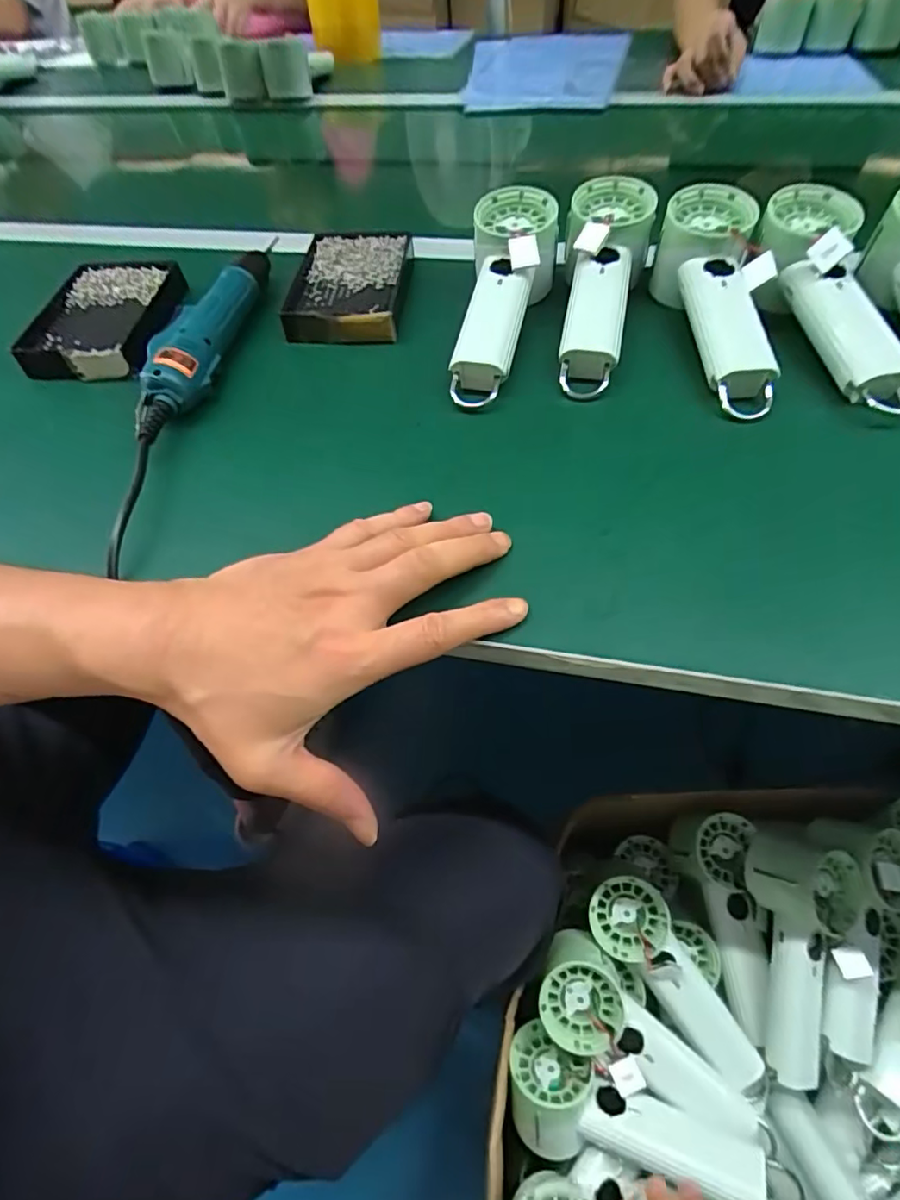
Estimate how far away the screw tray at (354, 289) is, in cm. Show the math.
Opposite edges: (288, 290), (406, 290)
True size ≈ 10.0 cm
Apparent size = 406 - 288 = 118 px
Focal length ≈ 560 px
Depth = focal length × true size / apparent size = 560 × 10.0 / 118 = 47.5 cm
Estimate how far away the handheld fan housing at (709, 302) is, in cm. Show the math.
Opposite edges: (720, 183), (730, 418)
True size ≈ 16.5 cm
Apparent size = √((730 - 720)² + (418 - 183)²) = 235 px
Depth = focal length × true size / apparent size = 560 × 16.5 / 235 = 39.3 cm
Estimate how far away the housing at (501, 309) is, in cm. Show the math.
Opposite edges: (518, 186), (482, 410)
True size ≈ 16.9 cm
Apparent size = √((518 - 482)² + (410 - 186)²) = 227 px
Depth = focal length × true size / apparent size = 560 × 16.9 / 227 = 41.7 cm
